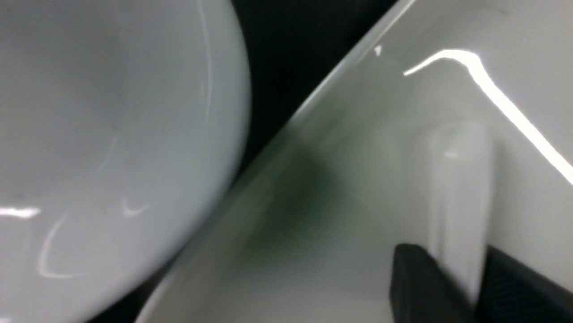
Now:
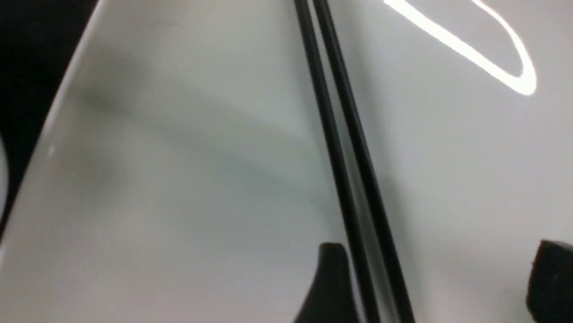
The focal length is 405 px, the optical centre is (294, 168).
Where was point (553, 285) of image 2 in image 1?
on the gripper
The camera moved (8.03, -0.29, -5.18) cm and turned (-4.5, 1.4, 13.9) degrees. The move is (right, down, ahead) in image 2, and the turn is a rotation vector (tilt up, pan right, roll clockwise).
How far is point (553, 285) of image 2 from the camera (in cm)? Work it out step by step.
Same point in image 1: it moves with the camera, so can't triangulate
Estimated depth: about 10.1 cm
